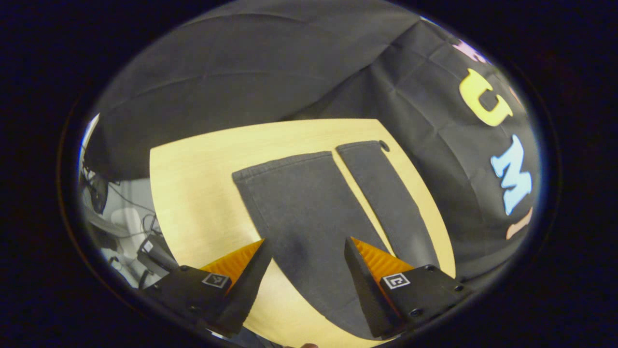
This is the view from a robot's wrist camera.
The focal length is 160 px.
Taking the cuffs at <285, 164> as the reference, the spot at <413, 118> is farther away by 36.1 cm.
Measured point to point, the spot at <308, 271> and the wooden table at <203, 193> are 23.7 cm apart.
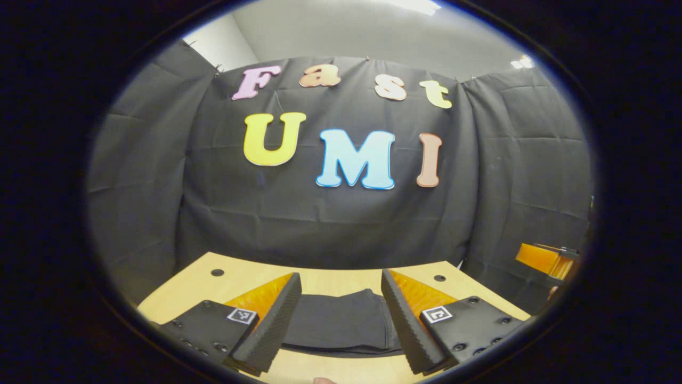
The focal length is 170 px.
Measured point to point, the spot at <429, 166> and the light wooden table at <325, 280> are 79.9 cm apart.
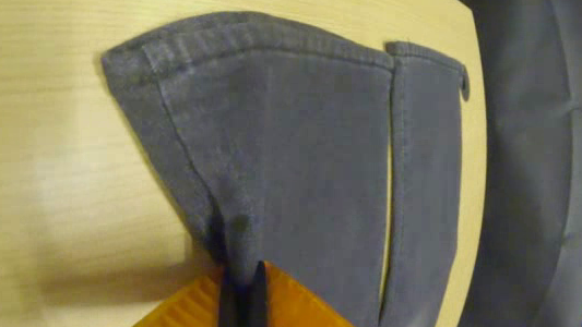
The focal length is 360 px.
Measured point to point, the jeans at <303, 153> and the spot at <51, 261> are 16.9 cm apart.
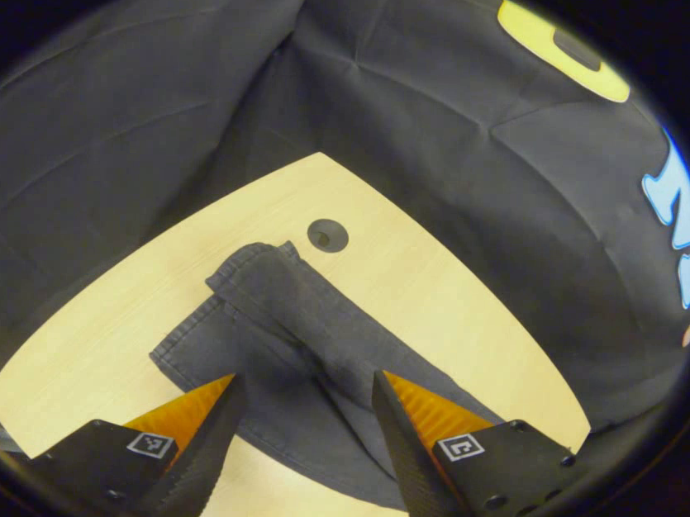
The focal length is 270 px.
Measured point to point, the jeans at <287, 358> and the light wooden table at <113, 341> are 22.6 cm apart.
